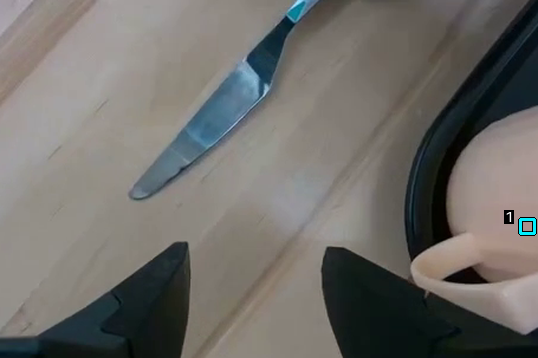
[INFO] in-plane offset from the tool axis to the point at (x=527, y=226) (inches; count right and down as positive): [4, 0]
